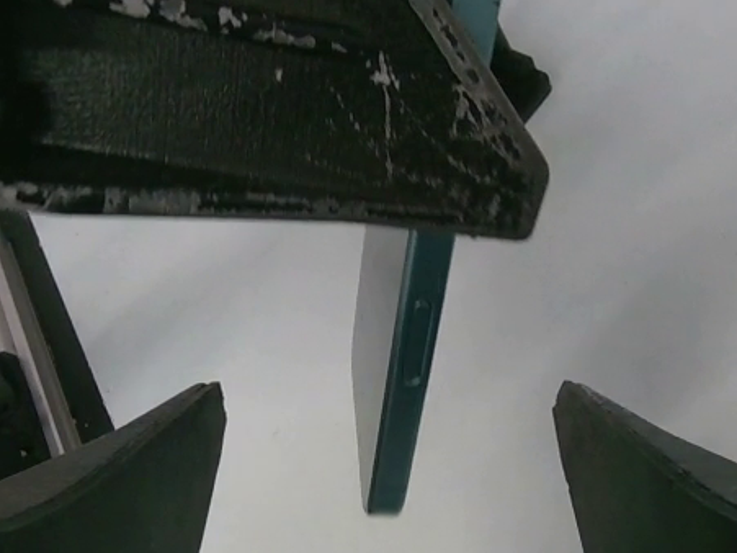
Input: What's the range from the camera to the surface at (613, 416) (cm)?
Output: That's 11.5 cm.
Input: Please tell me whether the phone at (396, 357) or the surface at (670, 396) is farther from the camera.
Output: Farther: the surface at (670, 396)
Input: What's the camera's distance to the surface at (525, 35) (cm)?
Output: 42.4 cm.
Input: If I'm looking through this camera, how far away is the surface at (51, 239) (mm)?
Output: Around 541 mm.
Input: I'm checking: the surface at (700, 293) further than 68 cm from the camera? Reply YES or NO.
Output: NO
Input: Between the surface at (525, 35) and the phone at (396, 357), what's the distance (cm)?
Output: That's roughly 36.2 cm.
